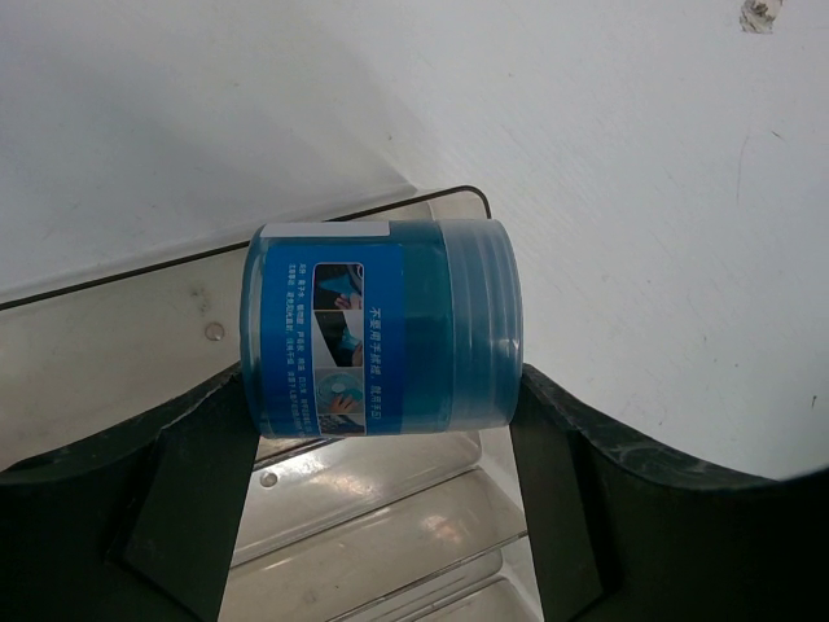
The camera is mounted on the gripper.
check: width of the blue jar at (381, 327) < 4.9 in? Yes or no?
Yes.
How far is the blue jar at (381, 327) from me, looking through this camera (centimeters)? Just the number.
12.1
